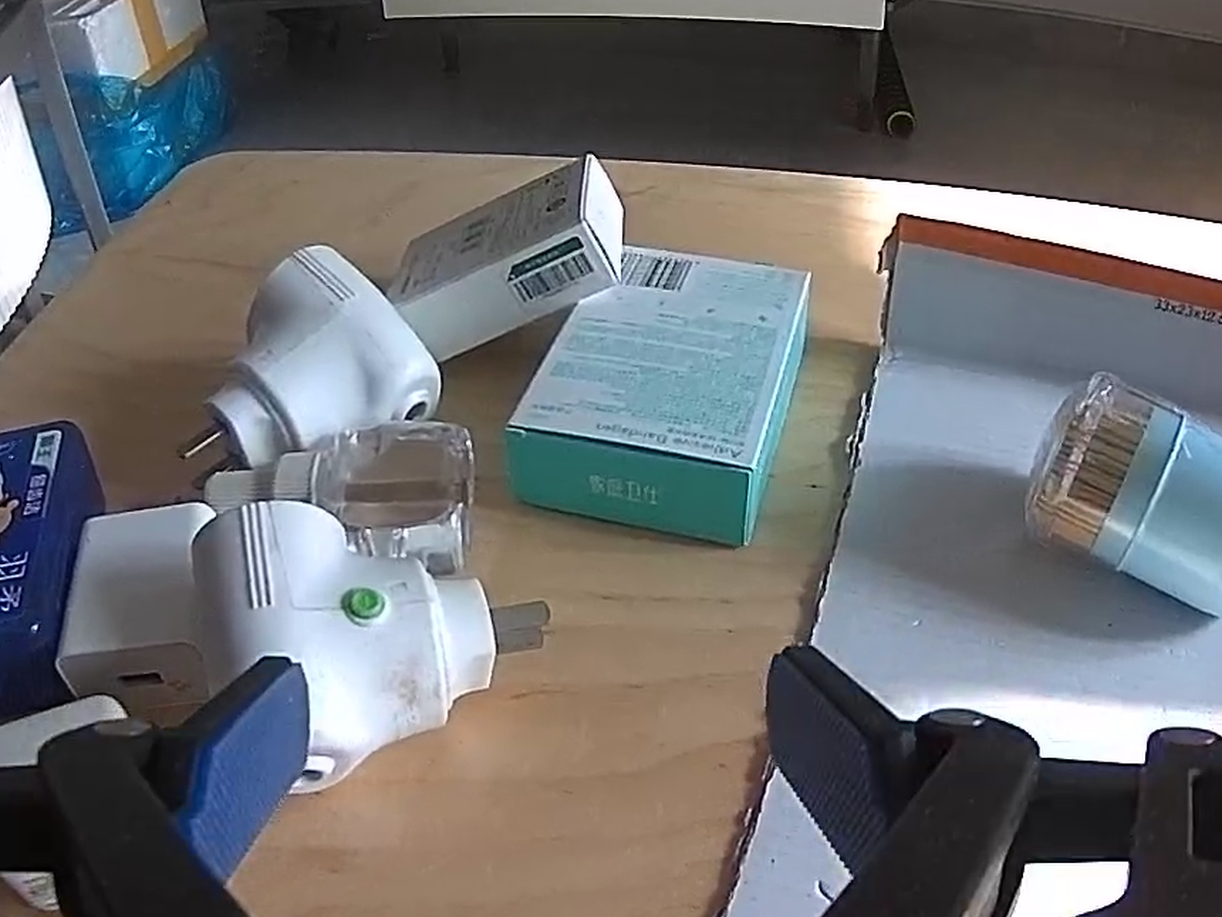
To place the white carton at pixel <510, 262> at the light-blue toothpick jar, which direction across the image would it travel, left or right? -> Right
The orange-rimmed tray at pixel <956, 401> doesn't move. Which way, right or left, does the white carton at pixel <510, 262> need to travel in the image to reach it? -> Right
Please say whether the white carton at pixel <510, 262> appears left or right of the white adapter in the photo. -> Right
